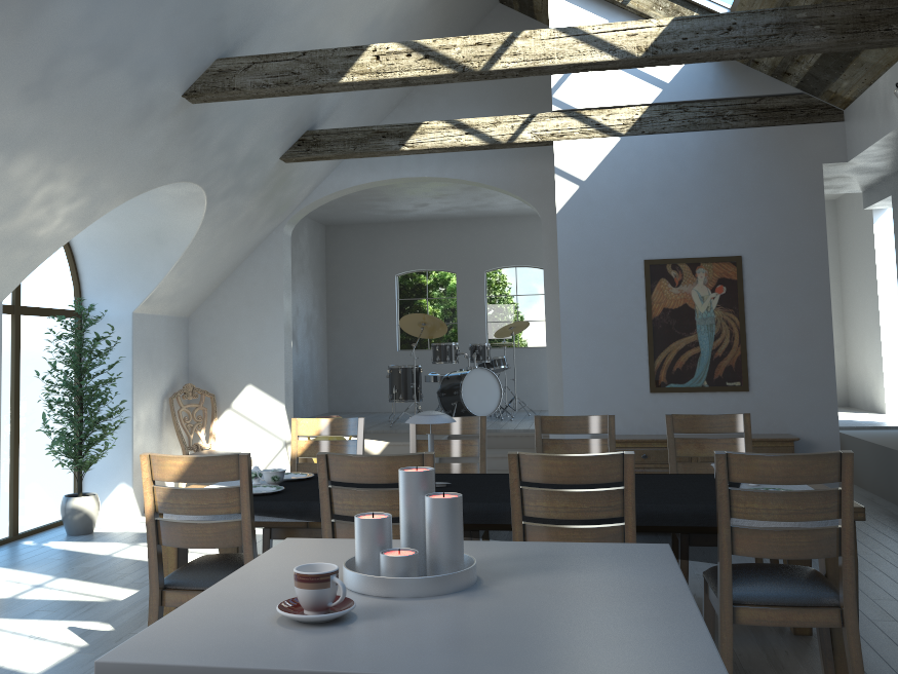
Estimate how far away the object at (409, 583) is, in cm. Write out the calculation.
Endpoints: (342, 579), (477, 575)
True span ~ 30.0 cm
Apparent span = sqrt((477 - 342)**2 + (579 - 575)**2) = 135 px
Focal length ~ 910 px
Distance from the camera = focal length * true span / apparent span = 910 * 30.0 / 135 = 202.2 cm
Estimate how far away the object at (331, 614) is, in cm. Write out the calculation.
Endpoints: (276, 607), (354, 607)
True span ~ 14.9 cm
Apparent span = 354 - 276 = 78 px
Distance from the camera = focal length * true span / apparent span = 910 * 14.9 / 78 = 173.8 cm
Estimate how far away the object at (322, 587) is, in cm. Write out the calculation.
Endpoints: (295, 588), (345, 588)
True span ~ 9.6 cm
Apparent span = 345 - 295 = 50 px
Distance from the camera = focal length * true span / apparent span = 910 * 9.6 / 50 = 174.7 cm
